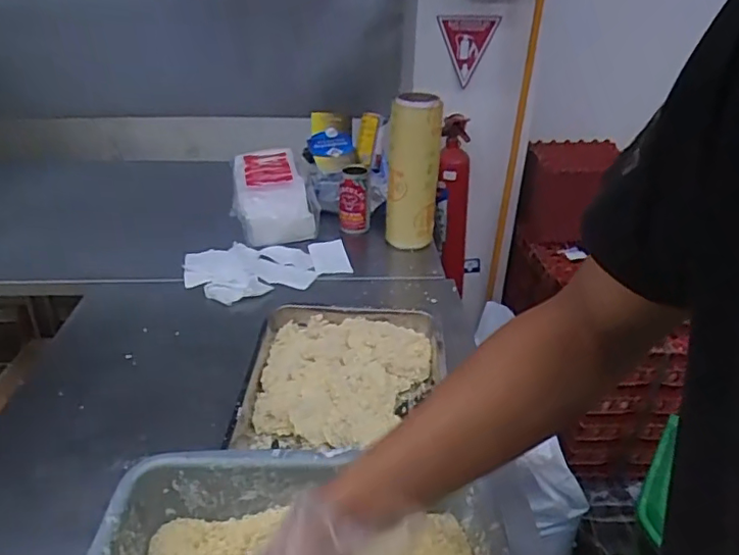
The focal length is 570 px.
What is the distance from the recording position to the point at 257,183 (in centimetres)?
120.6

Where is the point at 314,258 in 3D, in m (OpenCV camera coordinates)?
(-0.112, -0.039, 1.165)

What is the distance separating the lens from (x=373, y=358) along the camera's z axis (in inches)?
33.22

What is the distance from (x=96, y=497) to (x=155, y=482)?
19.9cm

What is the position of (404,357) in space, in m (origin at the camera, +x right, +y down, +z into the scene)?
(0.054, 0.122, 0.863)

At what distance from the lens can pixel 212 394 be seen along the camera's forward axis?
835mm

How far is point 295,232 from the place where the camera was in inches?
48.16

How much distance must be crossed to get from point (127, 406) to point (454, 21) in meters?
1.255

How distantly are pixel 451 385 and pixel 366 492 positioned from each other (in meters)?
0.095

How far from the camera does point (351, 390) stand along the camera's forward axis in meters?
0.788

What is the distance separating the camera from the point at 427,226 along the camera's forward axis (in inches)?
47.56

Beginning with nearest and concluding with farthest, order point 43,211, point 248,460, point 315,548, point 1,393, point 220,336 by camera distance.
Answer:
point 315,548 < point 248,460 < point 220,336 < point 43,211 < point 1,393

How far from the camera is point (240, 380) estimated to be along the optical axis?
861mm

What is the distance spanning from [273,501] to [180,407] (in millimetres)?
310

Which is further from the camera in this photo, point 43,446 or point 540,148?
point 540,148

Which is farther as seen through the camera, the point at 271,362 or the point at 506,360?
the point at 271,362

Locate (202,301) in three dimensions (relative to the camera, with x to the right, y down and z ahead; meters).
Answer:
(-0.310, 0.045, 1.053)

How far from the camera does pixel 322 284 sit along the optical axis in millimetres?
1110

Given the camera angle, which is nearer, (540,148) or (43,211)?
(43,211)

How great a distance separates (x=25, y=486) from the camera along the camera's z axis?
688 mm

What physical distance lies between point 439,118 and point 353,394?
0.595 metres

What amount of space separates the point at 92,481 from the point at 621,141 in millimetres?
1771

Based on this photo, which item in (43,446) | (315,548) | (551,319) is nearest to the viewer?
(315,548)
